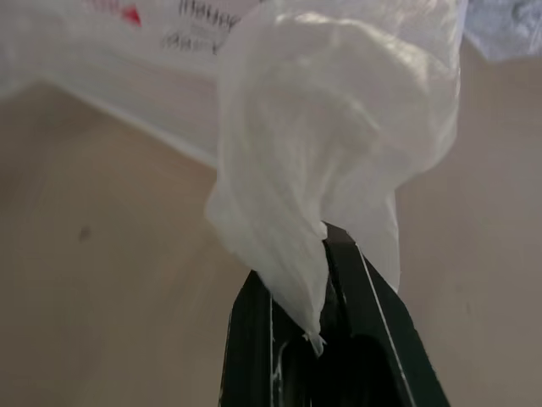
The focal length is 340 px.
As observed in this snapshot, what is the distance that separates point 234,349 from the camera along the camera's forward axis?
0.06m

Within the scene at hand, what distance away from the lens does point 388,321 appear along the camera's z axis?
0.06m

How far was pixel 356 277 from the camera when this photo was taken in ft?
0.21

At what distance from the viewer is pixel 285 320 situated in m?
0.06

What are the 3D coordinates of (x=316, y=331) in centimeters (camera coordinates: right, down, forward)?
(0.9, 2.3, 5.9)

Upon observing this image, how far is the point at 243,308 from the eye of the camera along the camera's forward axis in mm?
61

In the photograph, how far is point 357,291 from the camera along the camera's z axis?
0.203ft

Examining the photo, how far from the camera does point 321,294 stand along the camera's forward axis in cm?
6.2

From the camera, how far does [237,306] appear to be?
0.204 feet
